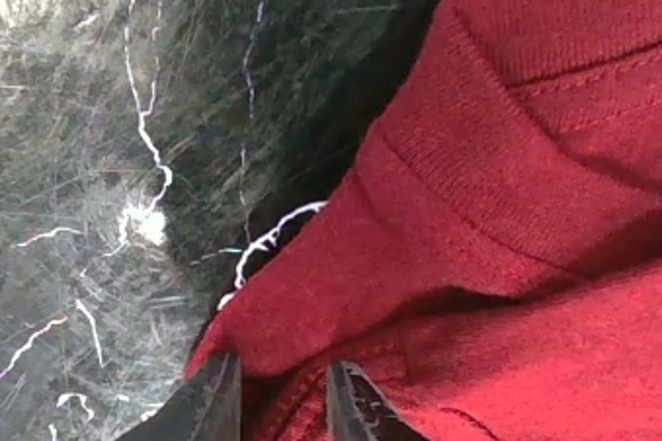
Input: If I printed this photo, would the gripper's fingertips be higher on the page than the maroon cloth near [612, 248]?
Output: No
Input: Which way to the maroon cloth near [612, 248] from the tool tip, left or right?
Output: Right
